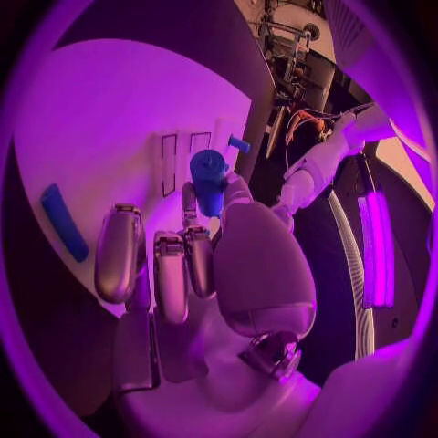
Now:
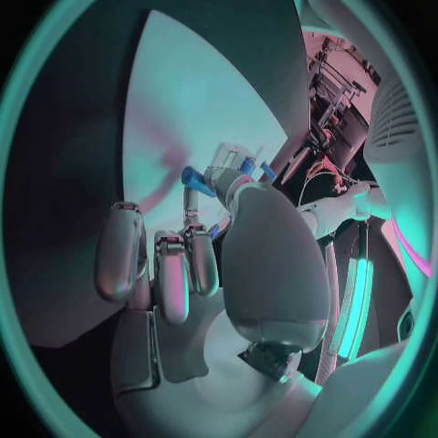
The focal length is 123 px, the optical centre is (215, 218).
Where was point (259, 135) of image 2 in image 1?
[208, 105]
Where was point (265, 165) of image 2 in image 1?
[236, 140]
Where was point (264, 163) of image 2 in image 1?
[231, 137]
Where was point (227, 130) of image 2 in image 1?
[152, 115]
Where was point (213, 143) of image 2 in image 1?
[138, 140]
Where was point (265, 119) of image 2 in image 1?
[207, 82]
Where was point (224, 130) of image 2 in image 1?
[146, 117]
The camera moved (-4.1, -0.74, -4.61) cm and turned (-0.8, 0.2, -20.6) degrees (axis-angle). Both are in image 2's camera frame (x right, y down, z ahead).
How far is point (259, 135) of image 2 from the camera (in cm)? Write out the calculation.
Same point in image 1: (208, 105)
Lens distortion: too large to triangulate
Depth by eye ≈ 18.6 cm
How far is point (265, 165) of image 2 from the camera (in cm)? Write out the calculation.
Same point in image 1: (236, 140)
Lens distortion: too large to triangulate
Depth by eye ≈ 26.7 cm
